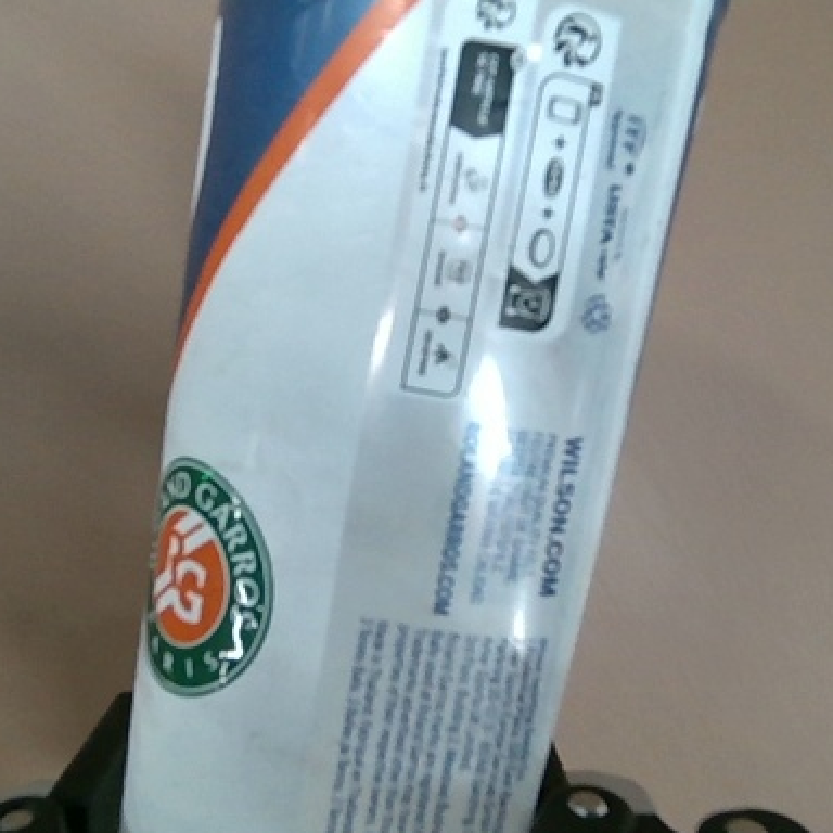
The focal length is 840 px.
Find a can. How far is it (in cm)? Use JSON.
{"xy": [458, 83], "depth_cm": 9.5}
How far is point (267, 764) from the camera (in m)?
0.107
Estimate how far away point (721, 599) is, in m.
0.273
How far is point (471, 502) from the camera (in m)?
0.103
